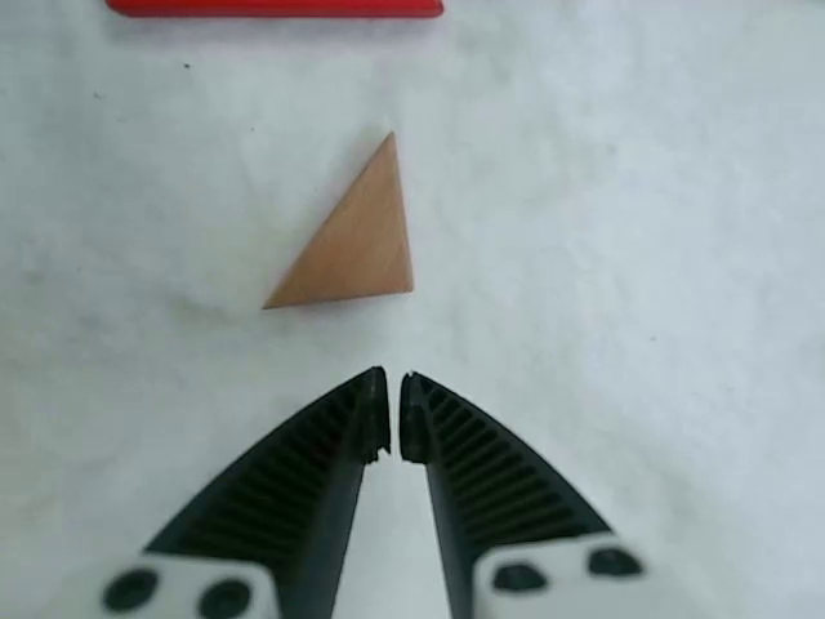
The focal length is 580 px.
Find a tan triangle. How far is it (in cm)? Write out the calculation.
Location: (356, 257)
Endpoints: (326, 219), (413, 283)
Size in the image = √((413 − 326)² + (283 − 219)²) = 108 px
Actual size ≈ 2.6 cm
Distance from the camera = focal length × actual size ÷ size in the image = 580 × 2.6 ÷ 108 = 14.0 cm
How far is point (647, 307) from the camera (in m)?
0.154
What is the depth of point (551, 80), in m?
0.142
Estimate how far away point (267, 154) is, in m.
0.144
